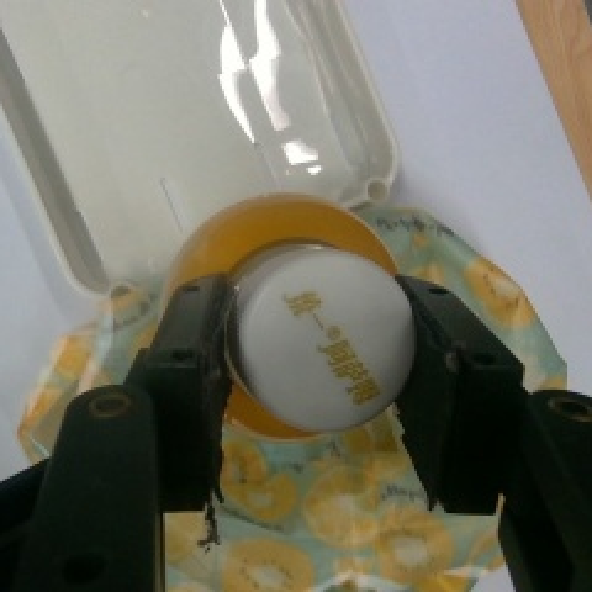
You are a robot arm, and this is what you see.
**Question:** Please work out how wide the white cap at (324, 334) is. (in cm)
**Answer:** 3.2 cm.

